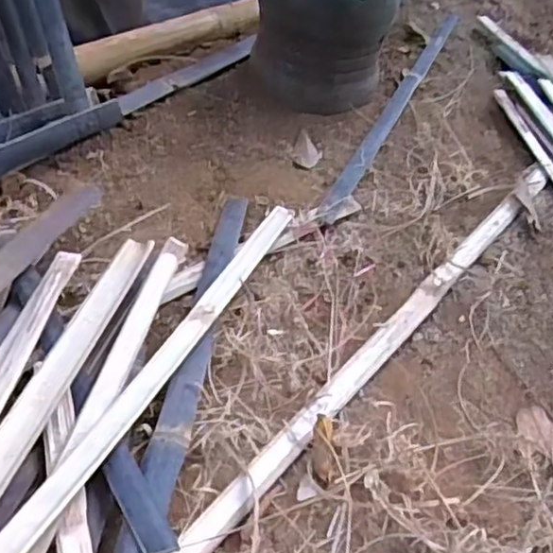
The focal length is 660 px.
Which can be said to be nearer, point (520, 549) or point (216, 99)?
point (520, 549)

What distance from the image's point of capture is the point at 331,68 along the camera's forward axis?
3.686 ft

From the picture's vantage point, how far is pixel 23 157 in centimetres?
98.2

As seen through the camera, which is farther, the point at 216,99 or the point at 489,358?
the point at 216,99

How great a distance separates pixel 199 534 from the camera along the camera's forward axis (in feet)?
2.073

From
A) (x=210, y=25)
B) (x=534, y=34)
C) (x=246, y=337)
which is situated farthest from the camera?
(x=534, y=34)

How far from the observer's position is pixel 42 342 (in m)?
0.734

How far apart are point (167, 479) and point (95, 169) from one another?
0.542 metres

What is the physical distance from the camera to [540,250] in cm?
101.1

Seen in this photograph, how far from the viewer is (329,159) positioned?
1111mm

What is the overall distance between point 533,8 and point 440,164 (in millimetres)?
887

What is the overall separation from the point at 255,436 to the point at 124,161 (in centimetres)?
53.0

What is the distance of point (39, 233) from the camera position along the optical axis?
2.758 ft

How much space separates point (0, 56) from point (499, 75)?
3.099 ft

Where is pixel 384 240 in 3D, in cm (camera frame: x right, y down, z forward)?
(16.4, -5.5, 99.7)

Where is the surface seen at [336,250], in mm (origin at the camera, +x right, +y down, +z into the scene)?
(86, -37, 950)

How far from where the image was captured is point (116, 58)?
1175 mm

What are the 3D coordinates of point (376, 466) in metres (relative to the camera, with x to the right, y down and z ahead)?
(0.106, 0.201, 0.691)

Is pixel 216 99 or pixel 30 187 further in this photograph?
pixel 216 99

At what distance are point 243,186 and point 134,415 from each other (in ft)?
1.567

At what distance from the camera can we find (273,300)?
2.823 feet

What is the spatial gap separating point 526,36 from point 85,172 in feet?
3.669

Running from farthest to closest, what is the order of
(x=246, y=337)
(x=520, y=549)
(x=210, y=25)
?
(x=210, y=25), (x=246, y=337), (x=520, y=549)
